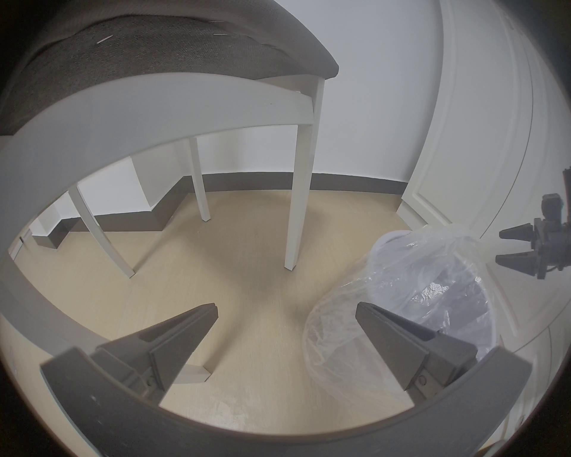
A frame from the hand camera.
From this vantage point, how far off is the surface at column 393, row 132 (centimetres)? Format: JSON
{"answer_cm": 60.7}
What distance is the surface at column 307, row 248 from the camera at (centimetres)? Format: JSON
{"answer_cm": 48.4}
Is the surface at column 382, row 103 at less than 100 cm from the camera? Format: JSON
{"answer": true}
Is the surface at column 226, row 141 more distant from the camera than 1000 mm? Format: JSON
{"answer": false}
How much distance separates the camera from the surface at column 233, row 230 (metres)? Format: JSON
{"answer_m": 0.523}
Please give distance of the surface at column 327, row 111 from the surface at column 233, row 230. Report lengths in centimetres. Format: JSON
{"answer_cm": 62.0}
